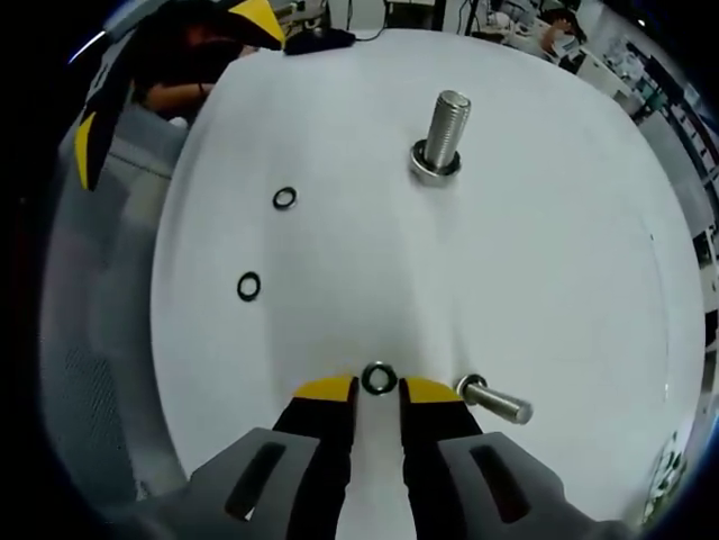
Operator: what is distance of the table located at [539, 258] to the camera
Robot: Around 5.4 inches.
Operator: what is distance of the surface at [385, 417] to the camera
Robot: Around 4.5 inches.
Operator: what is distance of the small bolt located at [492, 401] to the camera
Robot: Around 3.3 inches.
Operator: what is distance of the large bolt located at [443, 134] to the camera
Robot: Around 4.5 inches.
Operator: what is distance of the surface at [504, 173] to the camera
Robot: Around 6.2 inches.
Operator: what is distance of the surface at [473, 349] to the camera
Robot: Around 4.9 inches.
